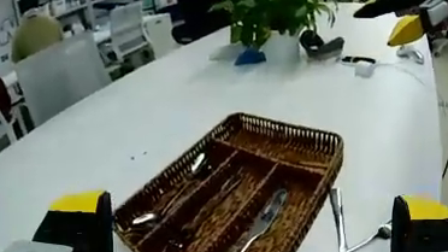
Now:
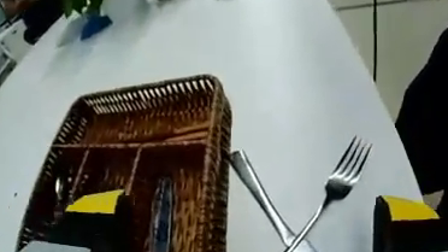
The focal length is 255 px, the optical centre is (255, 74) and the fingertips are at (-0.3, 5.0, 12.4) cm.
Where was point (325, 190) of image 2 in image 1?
[378, 230]
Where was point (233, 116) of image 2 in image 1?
[342, 167]
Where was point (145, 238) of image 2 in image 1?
[254, 216]
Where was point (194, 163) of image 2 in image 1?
[308, 185]
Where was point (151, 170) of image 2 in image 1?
[273, 179]
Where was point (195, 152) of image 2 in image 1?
[314, 178]
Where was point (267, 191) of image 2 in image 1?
[344, 217]
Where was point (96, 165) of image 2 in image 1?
[236, 161]
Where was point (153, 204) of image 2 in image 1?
[269, 199]
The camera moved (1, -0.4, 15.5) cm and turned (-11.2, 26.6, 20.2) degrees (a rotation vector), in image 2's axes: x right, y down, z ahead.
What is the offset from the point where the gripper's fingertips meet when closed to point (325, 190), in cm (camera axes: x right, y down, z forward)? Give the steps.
Match in image 1: (378, 230)
Lens distortion: too large to triangulate
Depth ≈ 22.5 cm
Right of the camera ≈ 6.9 cm
Down from the camera ≈ 11.4 cm
Offset = (right, down, depth) - fingertips = (6.9, 11.4, 22.5) - (-0.3, 5.0, 12.4) = (7.2, 6.4, 10.1) cm
Between the fingers? no
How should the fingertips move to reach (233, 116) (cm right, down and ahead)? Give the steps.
Match in image 1: (342, 167)
Lens distortion: too large to triangulate
Depth ≈ 32.5 cm
Right of the camera = (x - centre x) · depth / focal length = (233 - 255) · 32.5 / 255 = -2.8 cm
Down from the camera = (y - centre y) · depth / focal length = (116 - 74) · 32.5 / 255 = 5.4 cm
Offset = (right, down, depth) - fingertips = (-2.8, 5.4, 32.5) - (-0.3, 5.0, 12.4) = (-2.5, 0.4, 20.1) cm
Between the fingers? no
